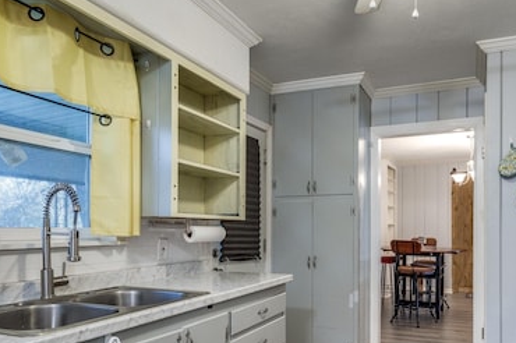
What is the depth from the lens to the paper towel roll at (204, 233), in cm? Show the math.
Edge pixels: (183, 234), (226, 234)
Physical size across the line of sight ≈ 25.7 cm
Size in pixels = 226 − 183 = 43 px
Focal length ≈ 420 px
Depth = focal length × physical size ÷ size in pixels = 420 × 25.7 ÷ 43 = 251.0 cm
